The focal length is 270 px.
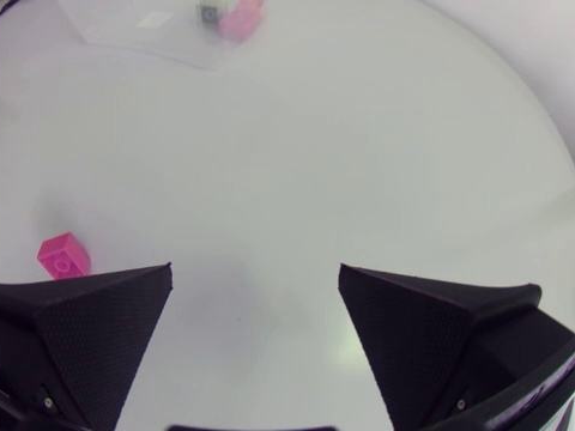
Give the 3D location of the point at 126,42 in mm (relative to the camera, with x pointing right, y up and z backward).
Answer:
(-194, 214, -242)

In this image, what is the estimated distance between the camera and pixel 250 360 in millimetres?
172

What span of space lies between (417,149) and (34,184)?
38.3cm

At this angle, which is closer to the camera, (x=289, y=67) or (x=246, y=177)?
(x=246, y=177)

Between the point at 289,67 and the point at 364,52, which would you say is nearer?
the point at 289,67

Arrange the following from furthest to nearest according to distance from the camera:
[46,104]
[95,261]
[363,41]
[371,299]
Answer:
[363,41] > [46,104] > [95,261] > [371,299]

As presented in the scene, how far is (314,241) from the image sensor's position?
203 mm

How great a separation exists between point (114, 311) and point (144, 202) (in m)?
0.14

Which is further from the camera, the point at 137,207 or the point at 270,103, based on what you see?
the point at 270,103

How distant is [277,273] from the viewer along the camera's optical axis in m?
0.19

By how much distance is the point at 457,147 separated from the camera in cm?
25.5

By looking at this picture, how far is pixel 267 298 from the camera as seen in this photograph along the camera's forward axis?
0.612 ft

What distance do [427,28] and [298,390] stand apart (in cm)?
51.8

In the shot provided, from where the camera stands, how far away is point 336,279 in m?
0.20

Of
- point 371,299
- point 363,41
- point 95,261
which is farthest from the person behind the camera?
point 363,41

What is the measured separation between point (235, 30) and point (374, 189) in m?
0.22

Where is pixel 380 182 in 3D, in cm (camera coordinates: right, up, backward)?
(8.1, 2.8, -22.6)

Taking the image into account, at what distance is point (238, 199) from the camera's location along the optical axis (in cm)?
20.4

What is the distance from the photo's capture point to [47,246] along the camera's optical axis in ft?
0.46

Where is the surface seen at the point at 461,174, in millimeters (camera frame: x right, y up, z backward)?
(187, 41, -245)

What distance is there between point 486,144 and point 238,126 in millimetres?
299

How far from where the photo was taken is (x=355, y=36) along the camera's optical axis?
0.939ft

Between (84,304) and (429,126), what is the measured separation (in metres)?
0.31
